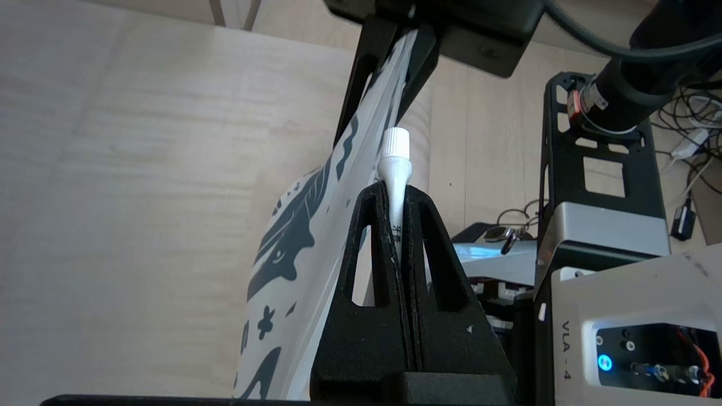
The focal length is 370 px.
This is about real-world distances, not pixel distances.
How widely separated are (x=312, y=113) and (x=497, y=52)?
148 millimetres

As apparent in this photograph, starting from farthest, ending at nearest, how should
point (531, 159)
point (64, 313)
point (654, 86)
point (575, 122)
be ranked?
point (531, 159)
point (575, 122)
point (654, 86)
point (64, 313)

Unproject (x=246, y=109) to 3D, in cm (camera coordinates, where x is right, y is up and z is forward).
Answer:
(-8.6, 7.4, 27.9)

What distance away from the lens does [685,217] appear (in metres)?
1.278

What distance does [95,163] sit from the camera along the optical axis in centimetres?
24.9

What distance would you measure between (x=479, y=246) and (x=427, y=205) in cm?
75.0

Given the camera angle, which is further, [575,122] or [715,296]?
[575,122]

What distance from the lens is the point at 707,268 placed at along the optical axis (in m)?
0.255

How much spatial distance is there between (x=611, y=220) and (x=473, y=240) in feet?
1.261

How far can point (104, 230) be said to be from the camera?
233 millimetres

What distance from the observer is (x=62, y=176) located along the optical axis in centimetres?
24.3

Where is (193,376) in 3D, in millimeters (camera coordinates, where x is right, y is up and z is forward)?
(-96, -99, 211)

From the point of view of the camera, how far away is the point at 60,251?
0.225 meters

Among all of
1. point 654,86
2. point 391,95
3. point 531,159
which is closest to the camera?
point 391,95

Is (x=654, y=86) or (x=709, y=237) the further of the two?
(x=709, y=237)

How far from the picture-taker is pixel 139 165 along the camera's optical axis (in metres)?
0.252

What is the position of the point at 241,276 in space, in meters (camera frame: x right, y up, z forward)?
(-0.076, -0.045, 0.235)

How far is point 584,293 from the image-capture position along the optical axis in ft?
1.269

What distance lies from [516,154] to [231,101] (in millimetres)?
1137

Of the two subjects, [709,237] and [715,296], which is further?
[709,237]

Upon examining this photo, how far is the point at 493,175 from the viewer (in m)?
1.179

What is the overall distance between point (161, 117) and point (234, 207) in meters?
0.091

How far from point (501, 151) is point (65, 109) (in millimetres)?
1177
